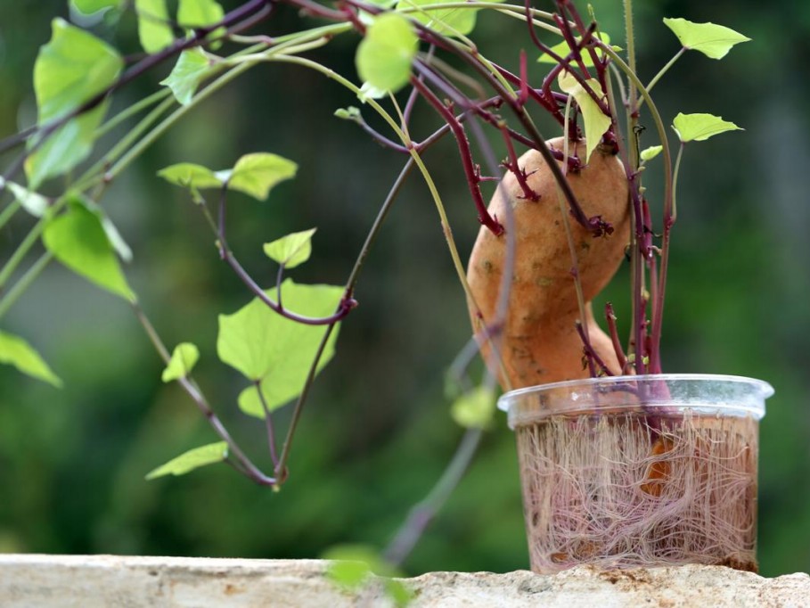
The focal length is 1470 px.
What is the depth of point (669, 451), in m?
0.606
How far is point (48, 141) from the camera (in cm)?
50.9
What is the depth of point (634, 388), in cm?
60.7
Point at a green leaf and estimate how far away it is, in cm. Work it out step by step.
Pixel: (68, 93)
Edge pixels: (35, 188), (84, 31)
Apparent span = √((84 - 35)² + (188 - 31)²) = 164 px
True span ≈ 5.6 cm
Depth = focal length × true span / apparent span = 1470 × 5.6 / 164 = 50.2 cm
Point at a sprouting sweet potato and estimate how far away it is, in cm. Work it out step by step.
Pixel: (550, 267)
Edge pixels: (523, 386), (579, 142)
Apparent span = √((579 - 523)² + (386 - 142)²) = 250 px
True span ≈ 11.1 cm
Depth = focal length × true span / apparent span = 1470 × 11.1 / 250 = 65.3 cm
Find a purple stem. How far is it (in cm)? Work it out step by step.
Pixel: (462, 150)
Edge pixels: (419, 62), (499, 235)
Apparent span = √((499 - 419)² + (235 - 62)²) = 191 px
True span ≈ 8.3 cm
Depth = focal length × true span / apparent span = 1470 × 8.3 / 191 = 63.9 cm
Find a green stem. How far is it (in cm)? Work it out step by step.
Pixel: (329, 330)
Edge pixels: (276, 483), (411, 157)
Apparent span = √((411 - 276)² + (483 - 157)²) = 353 px
True span ≈ 15.3 cm
Depth = focal length × true span / apparent span = 1470 × 15.3 / 353 = 63.7 cm
